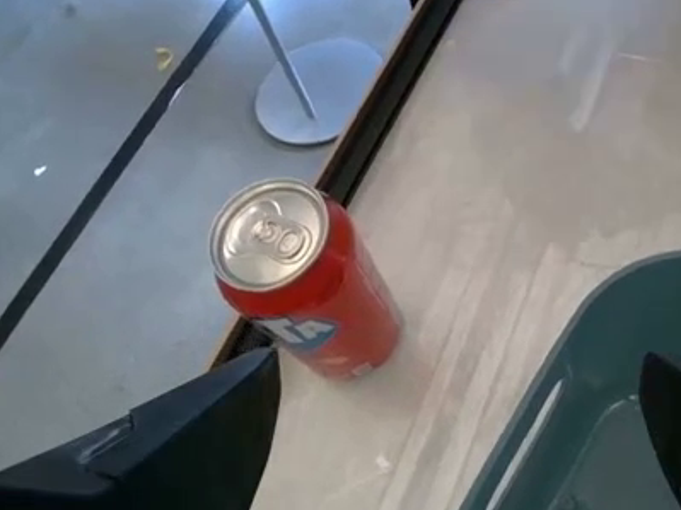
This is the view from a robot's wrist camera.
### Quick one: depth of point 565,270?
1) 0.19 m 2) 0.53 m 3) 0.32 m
3) 0.32 m

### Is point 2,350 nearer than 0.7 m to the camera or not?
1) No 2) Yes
1) No

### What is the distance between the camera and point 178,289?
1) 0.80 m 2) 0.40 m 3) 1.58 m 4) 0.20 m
3) 1.58 m

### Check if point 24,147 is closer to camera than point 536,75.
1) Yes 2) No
2) No

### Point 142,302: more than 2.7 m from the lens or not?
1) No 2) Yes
1) No

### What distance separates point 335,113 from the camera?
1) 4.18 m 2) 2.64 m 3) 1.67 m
3) 1.67 m

